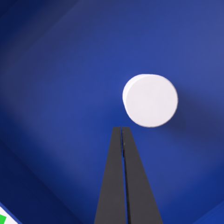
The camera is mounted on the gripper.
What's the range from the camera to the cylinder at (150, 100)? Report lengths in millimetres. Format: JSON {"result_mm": 186}
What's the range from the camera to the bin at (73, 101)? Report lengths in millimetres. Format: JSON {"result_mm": 233}
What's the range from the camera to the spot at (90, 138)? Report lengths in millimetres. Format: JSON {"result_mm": 239}
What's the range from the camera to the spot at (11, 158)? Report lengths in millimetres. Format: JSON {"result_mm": 232}
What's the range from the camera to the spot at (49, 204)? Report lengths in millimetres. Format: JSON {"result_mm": 231}
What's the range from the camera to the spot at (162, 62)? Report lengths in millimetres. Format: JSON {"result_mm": 225}
